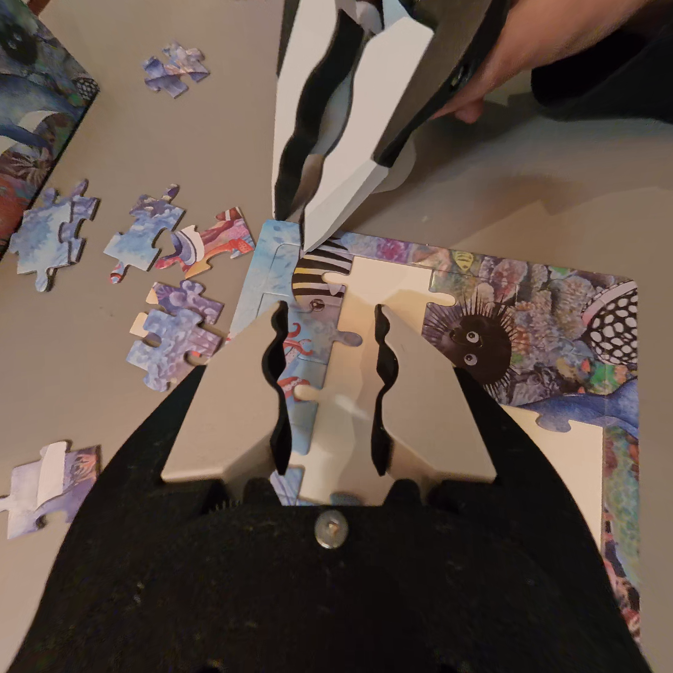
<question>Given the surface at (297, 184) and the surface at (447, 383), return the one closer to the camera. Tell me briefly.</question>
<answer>The nearer one is the surface at (447, 383).</answer>
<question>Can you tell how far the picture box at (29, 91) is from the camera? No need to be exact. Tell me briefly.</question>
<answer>Roughly 180 millimetres.</answer>
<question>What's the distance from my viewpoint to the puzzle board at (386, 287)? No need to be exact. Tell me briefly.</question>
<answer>164 millimetres.</answer>
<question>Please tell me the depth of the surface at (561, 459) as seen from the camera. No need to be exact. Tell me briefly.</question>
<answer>Around 138 millimetres.</answer>
